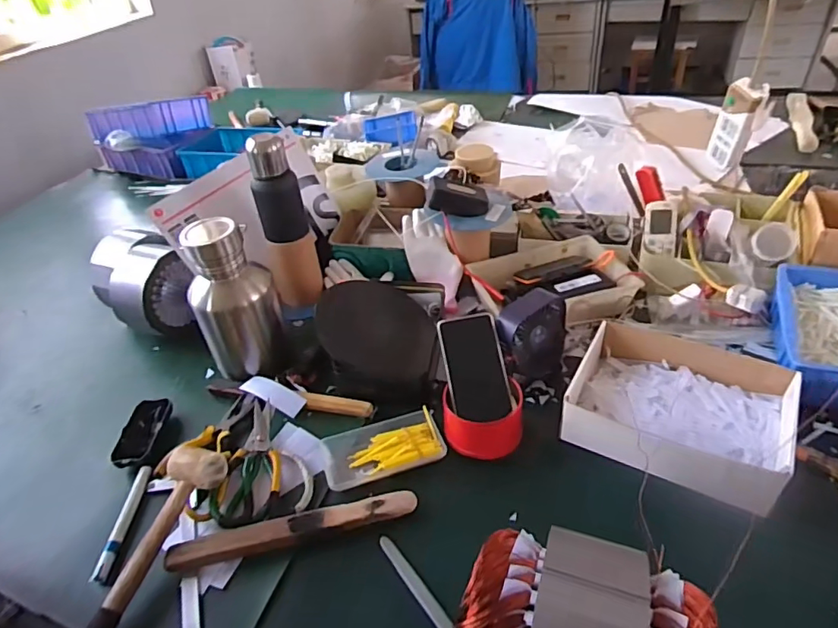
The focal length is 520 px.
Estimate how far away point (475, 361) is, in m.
0.689
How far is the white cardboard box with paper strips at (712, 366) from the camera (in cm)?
65.2
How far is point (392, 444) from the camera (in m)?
0.670
